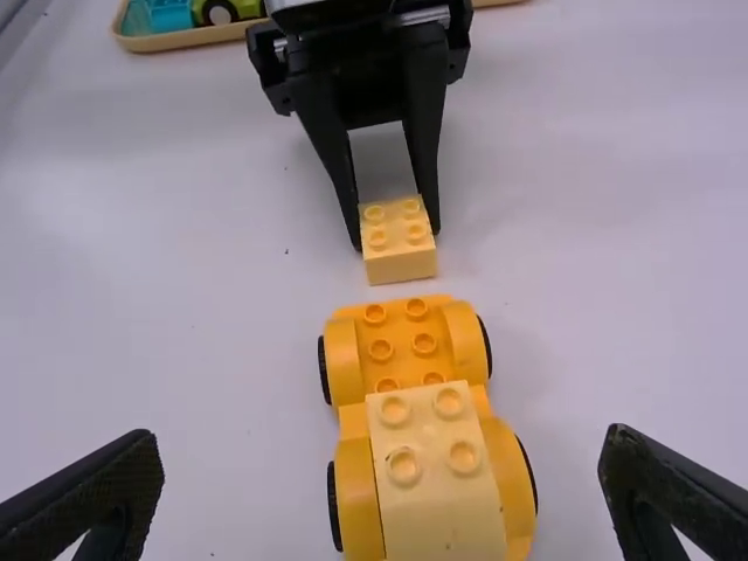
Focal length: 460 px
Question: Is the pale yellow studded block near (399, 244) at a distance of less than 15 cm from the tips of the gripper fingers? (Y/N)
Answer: Y.

